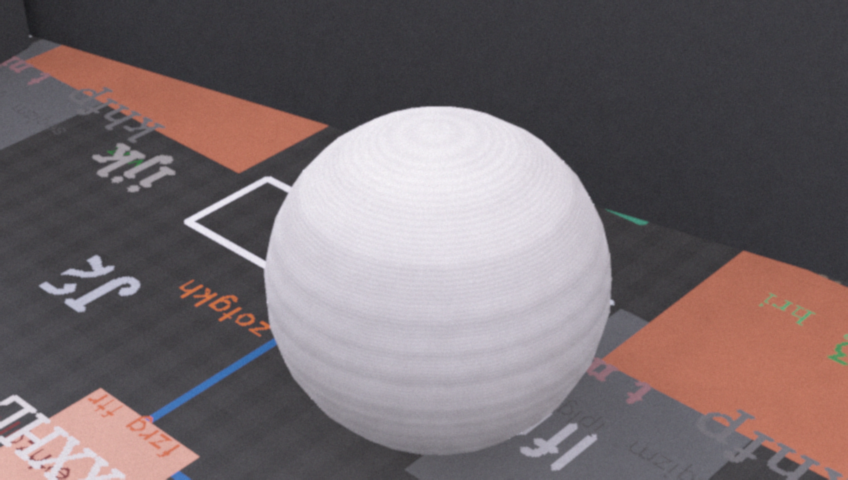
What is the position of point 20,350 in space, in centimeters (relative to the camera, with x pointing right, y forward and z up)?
(-8.8, 33.6, -2.4)

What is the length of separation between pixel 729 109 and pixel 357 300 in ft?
0.39

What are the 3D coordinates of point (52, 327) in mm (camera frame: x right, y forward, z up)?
(-83, 343, -20)

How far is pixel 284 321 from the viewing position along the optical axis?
0.922 ft

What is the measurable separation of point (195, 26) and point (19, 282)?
0.330 feet

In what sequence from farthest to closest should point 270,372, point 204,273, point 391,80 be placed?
point 391,80 > point 204,273 > point 270,372

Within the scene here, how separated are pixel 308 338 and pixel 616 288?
0.10m

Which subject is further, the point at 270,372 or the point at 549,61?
the point at 549,61

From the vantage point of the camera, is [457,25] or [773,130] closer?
[773,130]

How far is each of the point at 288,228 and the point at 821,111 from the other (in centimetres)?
12.5

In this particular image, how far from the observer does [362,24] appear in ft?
1.28

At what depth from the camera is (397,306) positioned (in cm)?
26.5

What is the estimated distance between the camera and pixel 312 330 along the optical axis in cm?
27.5

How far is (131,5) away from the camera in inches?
17.09

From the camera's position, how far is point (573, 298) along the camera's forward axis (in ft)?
0.90

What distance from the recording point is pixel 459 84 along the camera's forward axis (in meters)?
0.38

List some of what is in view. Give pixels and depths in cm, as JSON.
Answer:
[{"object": "ball", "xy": [438, 280], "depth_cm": 26.4}]

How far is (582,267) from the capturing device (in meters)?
0.28
